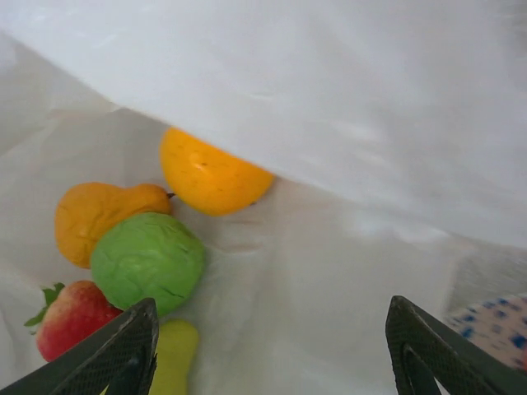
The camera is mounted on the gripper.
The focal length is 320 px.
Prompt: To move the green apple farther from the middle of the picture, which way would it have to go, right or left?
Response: Left

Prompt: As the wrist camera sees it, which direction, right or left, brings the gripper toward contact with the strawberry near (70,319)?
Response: Left

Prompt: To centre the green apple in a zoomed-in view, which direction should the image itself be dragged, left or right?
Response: Right

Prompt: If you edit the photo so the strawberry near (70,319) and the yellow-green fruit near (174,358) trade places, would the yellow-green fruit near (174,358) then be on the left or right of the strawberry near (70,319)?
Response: Left

